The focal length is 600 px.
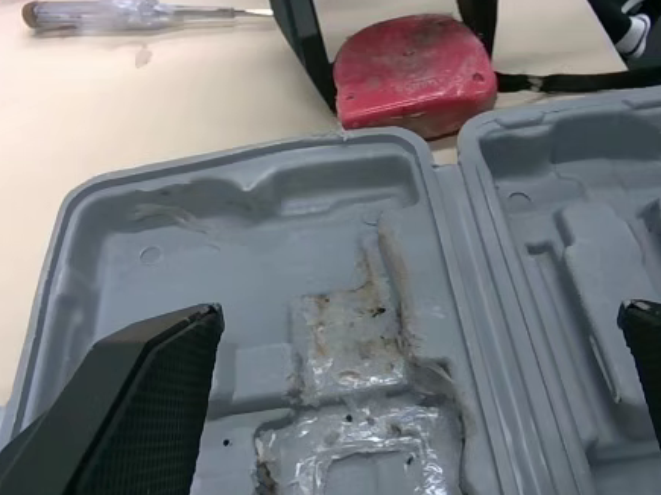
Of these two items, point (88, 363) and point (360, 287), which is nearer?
point (88, 363)

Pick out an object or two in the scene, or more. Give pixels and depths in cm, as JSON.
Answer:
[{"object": "case", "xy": [347, 227], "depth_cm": 19.4}]

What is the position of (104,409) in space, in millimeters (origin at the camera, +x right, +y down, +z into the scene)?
(-24, 17, 64)

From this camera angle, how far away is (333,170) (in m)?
0.197

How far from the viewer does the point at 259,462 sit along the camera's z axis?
14.9 centimetres

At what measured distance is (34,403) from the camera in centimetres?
15.8

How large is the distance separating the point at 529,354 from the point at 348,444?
0.165 feet

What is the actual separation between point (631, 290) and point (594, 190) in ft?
0.141

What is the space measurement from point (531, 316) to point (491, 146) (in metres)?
0.064

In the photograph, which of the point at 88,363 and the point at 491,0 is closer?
the point at 88,363

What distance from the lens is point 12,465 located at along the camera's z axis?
0.059 meters

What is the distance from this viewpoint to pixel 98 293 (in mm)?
191

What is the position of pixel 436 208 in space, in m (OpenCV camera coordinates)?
(0.031, -0.011, 0.174)

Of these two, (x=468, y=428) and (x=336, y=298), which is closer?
(x=468, y=428)

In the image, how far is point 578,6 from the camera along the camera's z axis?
261 mm

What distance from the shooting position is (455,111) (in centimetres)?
20.9

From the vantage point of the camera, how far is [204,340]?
0.093 meters

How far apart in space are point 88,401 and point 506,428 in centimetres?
9.5
